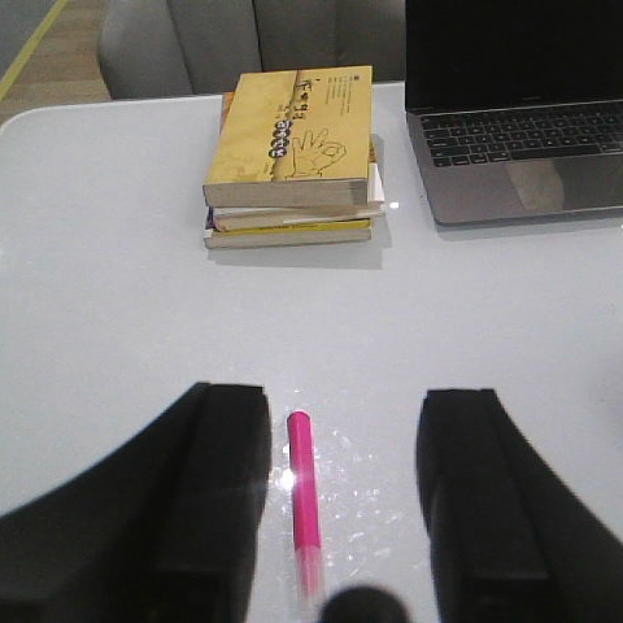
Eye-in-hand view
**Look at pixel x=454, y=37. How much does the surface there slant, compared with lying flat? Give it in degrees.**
81°

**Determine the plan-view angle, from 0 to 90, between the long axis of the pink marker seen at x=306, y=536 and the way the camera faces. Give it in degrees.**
1°

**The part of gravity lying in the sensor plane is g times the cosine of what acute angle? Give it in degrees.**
46°

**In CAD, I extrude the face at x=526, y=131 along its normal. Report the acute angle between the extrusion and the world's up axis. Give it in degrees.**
0°

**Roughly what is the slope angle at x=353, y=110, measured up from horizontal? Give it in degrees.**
3°

